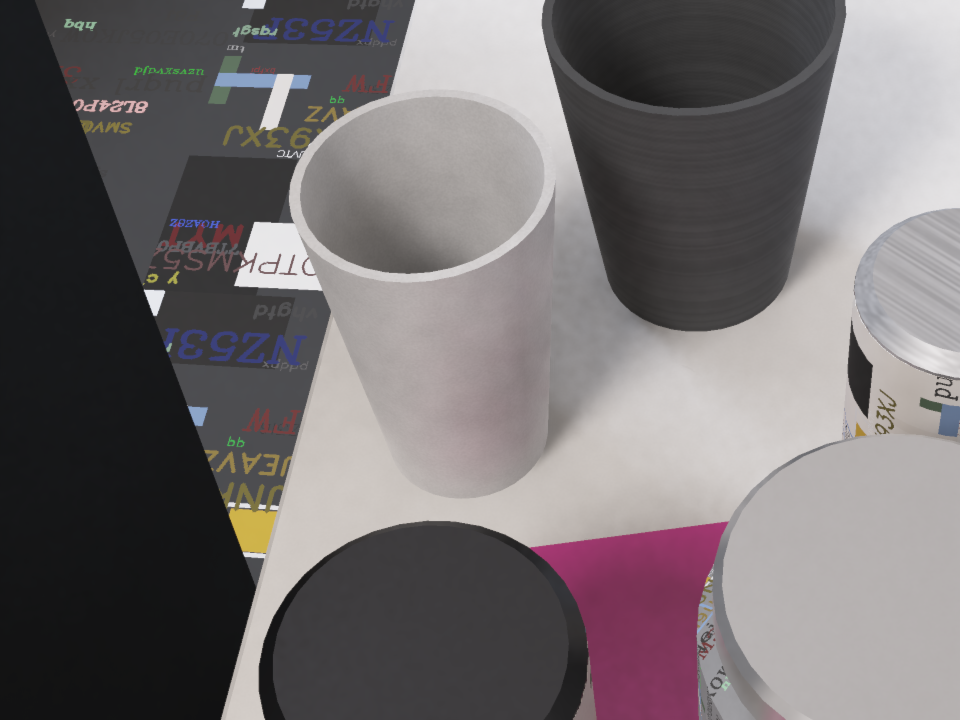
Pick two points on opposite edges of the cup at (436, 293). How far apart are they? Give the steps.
Real span ~ 6.5 cm
Opposite edges: (322, 290), (551, 297)
Span in the image = sqrt((551 - 322)**2 + (297 - 290)**2) = 229 px
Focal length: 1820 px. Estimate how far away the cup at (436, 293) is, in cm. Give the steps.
Depth = focal length * real span / span in the image = 1820 * 6.5 / 229 = 51.7 cm
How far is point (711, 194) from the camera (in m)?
0.533
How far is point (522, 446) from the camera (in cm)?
55.2
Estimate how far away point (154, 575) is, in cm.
99.9
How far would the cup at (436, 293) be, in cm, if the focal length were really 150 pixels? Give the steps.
Depth = focal length * real span / span in the image = 150 * 6.5 / 229 = 4.3 cm
